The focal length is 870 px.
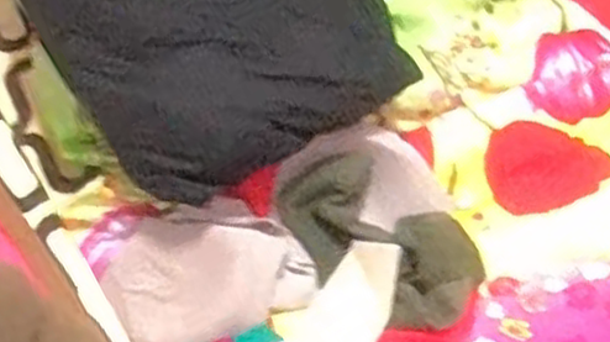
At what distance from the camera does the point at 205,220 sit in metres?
0.870

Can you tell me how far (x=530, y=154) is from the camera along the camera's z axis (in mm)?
941

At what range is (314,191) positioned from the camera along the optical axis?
2.894 feet

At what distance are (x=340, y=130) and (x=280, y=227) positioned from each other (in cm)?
11.6

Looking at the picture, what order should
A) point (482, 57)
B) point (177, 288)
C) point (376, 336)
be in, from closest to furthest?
1. point (376, 336)
2. point (177, 288)
3. point (482, 57)

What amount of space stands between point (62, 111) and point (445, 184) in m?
0.433

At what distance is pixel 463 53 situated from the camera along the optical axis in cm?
100.1

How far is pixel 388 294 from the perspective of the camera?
790mm

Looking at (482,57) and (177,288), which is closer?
(177,288)

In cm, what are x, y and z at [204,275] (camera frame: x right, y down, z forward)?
(-9.9, 10.3, 85.5)

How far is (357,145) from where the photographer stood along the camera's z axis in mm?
877

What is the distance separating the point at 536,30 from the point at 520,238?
294 mm

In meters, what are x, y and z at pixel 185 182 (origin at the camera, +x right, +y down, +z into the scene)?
(-0.118, 0.011, 0.863)

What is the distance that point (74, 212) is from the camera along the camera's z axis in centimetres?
91.8

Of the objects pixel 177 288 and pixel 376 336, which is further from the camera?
pixel 177 288

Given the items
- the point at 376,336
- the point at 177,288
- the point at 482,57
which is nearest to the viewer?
the point at 376,336

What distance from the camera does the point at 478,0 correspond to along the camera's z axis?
3.381 ft

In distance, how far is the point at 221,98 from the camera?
0.838 m

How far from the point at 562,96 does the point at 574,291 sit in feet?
0.995

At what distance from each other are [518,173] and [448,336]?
0.240 meters

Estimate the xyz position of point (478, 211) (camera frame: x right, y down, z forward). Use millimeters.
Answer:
(184, 43, 927)

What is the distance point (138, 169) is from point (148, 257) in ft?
0.292

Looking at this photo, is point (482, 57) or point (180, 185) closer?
point (180, 185)
